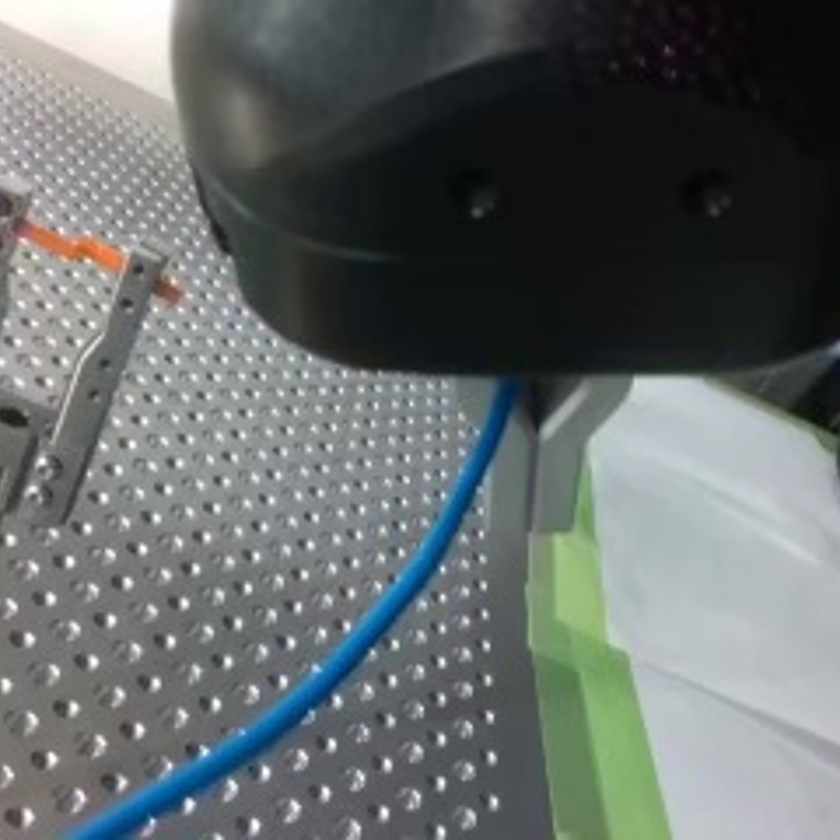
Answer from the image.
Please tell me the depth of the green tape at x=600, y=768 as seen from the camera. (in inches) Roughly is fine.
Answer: 16 inches
